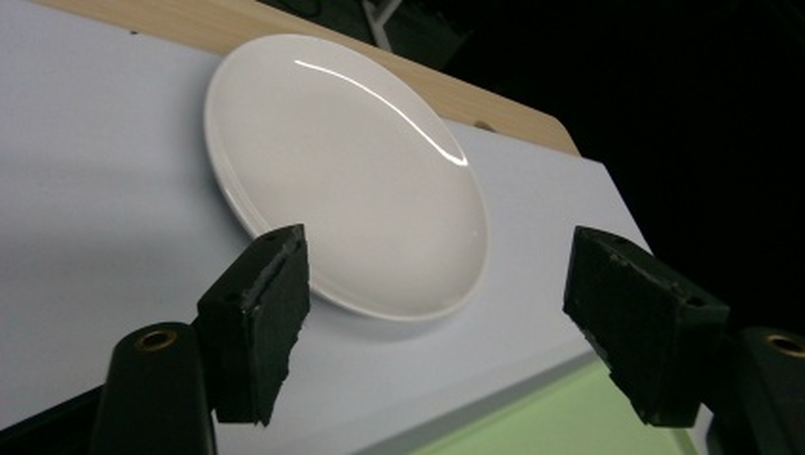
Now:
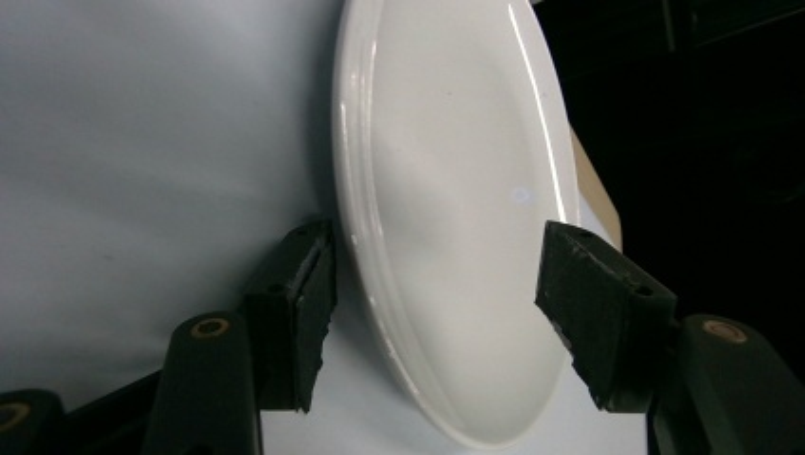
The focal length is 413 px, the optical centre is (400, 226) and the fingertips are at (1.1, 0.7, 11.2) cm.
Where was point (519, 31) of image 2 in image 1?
[323, 67]
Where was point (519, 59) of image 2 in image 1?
[344, 82]
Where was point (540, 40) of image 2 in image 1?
[353, 58]
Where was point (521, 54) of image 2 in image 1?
[341, 78]
